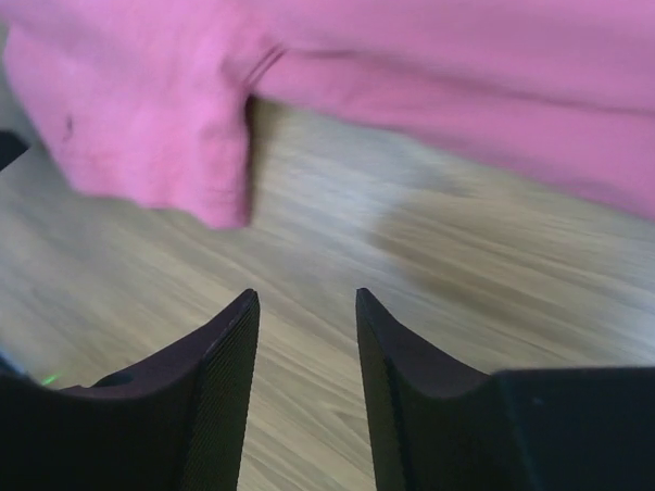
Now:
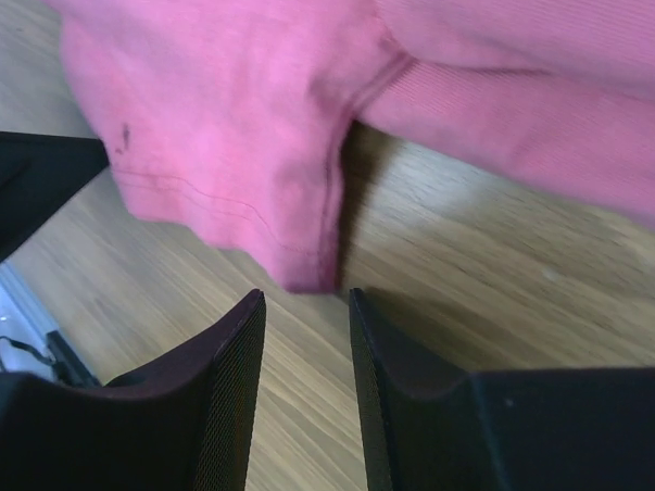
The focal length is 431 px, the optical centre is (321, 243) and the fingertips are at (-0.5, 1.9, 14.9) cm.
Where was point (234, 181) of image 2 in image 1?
[167, 150]
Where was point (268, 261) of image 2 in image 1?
[196, 205]
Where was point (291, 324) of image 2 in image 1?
[216, 261]
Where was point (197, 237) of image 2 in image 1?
[134, 203]
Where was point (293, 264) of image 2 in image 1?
[216, 202]
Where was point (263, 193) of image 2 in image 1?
[191, 154]
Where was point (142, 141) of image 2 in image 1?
[85, 129]
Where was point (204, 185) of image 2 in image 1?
[141, 157]
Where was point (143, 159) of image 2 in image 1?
[86, 143]
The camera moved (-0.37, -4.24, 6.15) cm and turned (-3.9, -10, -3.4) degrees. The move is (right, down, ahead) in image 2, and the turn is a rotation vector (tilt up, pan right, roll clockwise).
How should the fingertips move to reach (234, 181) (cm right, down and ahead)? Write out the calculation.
Same point in image 1: (167, 150)
Lens distortion: small
With the camera's turn undone = (167, 150) rotated by (3.9, 10, 3.4) degrees = (252, 117)
Shift in y = 117 - 181 = -64 px
Pixels from centre = 117 - 243 = -126 px
Depth = (focal length × move down - pixels from centre × move ahead) / shift = (431 × (-4.24) - (-126) × 6.15) / (-64) = (-1827.44 - (-774.9)) / (-64) = -1052.54 / (-64) = 16.4 cm
Right of the camera = (x - centre x) × depth / focal length = (234 - 321) × 16.4 / 431 = -3.3 cm
Down from the camera = (y - centre y) × depth / focal length = (181 - 243) × 16.4 / 431 = -2.4 cm
Offset = (right, down, depth) - fingertips = (-3.3, -2.4, 16.4) - (-0.5, 1.9, 14.9) = (-2.8, -4.3, 1.5) cm
Between the fingers? no
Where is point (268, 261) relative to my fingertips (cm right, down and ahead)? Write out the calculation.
Same point in image 1: (196, 205)
Lens distortion: small
With the camera's turn undone = (196, 205) rotated by (3.9, 10, 3.4) degrees = (277, 172)
Shift in y = 172 - 261 = -89 px
Pixels from centre = 172 - 243 = -71 px
Depth = (focal length × move down - pixels from centre × move ahead) / shift = (431 × (-4.24) - (-71) × 6.15) / (-89) = (-1827.44 - (-436.65)) / (-89) = -1390.79 / (-89) = 15.6 cm
Right of the camera = (x - centre x) × depth / focal length = (268 - 321) × 15.6 / 431 = -1.9 cm
Down from the camera = (y - centre y) × depth / focal length = (261 - 243) × 15.6 / 431 = 0.7 cm
Offset = (right, down, depth) - fingertips = (-1.9, 0.7, 15.6) - (-0.5, 1.9, 14.9) = (-1.4, -1.2, 0.7) cm
Between the fingers? maybe
